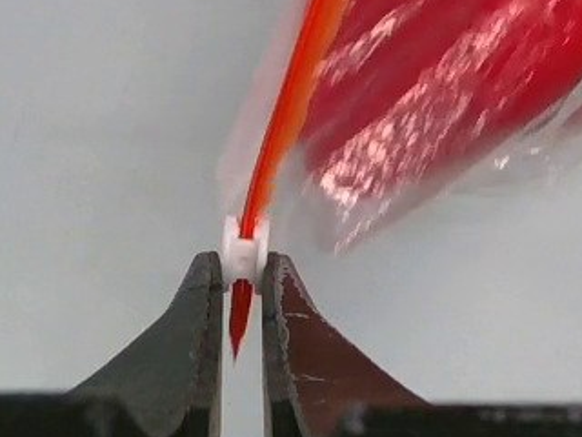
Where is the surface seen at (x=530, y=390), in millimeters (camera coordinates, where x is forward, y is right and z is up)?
(349, 114, -82)

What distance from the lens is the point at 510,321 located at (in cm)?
35.3

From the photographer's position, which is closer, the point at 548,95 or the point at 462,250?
the point at 548,95

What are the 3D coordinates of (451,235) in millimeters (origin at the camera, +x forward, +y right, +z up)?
(361, 80, -8)

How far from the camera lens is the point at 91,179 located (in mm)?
399

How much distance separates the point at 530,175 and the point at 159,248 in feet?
0.645

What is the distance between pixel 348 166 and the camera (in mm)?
207

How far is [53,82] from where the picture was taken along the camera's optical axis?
40.9 centimetres

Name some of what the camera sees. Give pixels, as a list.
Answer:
- white slider (242, 243)

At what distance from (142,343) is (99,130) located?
32.3cm

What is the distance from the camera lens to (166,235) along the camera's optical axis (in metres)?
0.388

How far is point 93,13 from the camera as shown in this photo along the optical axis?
408 millimetres

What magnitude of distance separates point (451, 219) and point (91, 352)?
0.677ft

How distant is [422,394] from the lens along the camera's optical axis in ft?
1.172

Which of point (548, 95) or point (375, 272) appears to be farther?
point (375, 272)

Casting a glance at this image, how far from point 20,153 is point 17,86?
1.62 inches

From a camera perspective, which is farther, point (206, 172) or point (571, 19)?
point (206, 172)

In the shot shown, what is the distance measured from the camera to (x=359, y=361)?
9.3cm
